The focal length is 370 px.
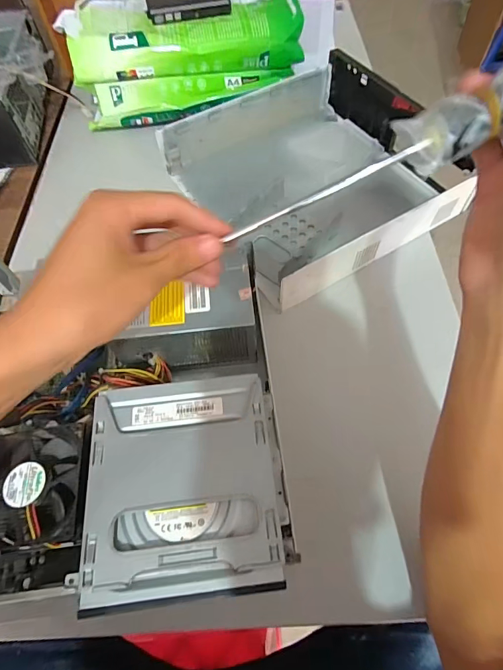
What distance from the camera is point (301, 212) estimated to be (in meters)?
0.55

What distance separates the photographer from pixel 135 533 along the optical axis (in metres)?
0.28

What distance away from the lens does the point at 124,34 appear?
1.996 feet

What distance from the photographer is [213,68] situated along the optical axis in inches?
25.46

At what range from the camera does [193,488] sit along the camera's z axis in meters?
0.29

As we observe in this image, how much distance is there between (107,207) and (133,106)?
560 millimetres

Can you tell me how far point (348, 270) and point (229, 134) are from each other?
12.78 inches

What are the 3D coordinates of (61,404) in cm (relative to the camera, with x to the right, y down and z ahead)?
(-19.0, 7.1, 37.1)

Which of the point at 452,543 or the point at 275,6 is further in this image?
the point at 275,6

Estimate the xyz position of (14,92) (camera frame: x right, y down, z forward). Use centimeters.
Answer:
(-39.1, -39.9, 63.4)

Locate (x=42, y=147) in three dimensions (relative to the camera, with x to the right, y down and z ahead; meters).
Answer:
(-0.374, -0.334, 0.682)

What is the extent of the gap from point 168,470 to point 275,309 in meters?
0.25

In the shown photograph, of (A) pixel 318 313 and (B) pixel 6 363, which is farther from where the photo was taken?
(A) pixel 318 313

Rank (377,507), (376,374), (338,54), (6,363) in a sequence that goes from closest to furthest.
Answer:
(6,363) < (377,507) < (376,374) < (338,54)

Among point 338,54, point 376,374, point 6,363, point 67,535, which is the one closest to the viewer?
point 6,363

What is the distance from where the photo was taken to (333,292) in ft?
1.60

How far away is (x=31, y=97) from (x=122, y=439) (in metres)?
0.71

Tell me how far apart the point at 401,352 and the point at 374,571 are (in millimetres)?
233

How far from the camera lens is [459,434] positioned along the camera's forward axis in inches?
9.32

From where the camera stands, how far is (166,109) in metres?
0.65

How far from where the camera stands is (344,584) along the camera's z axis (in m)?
0.33

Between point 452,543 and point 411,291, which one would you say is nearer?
point 452,543

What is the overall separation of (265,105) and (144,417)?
1.806 feet
